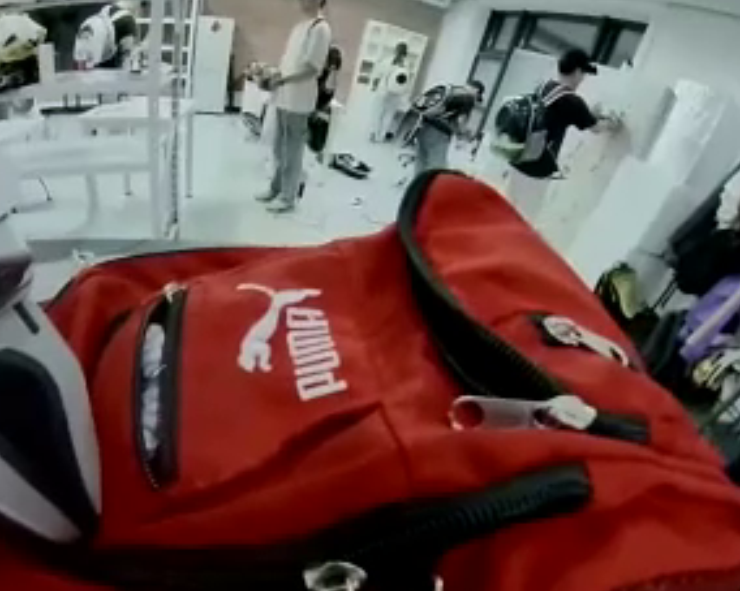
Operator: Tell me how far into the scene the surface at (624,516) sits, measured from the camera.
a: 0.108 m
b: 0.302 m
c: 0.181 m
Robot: a
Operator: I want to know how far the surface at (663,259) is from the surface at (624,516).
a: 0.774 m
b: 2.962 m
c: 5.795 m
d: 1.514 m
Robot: b
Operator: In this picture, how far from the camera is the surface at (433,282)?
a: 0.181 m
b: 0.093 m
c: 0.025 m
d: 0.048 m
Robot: a
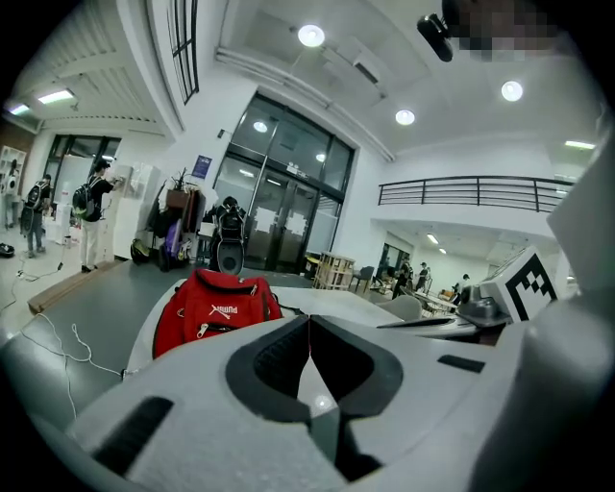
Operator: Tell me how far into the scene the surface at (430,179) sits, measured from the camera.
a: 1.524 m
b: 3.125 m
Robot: b
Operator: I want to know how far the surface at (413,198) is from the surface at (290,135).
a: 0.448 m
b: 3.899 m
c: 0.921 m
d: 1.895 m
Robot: b
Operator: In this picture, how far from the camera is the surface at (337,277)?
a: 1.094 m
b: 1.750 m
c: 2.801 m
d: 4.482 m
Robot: c
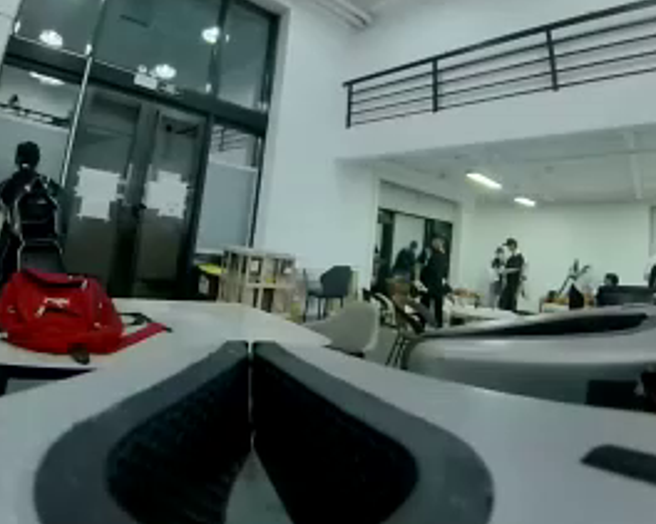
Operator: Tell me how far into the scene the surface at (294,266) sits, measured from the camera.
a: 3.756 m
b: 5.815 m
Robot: a
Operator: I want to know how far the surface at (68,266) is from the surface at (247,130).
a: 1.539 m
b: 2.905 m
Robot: b
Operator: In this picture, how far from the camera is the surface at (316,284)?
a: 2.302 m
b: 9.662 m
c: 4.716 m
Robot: c
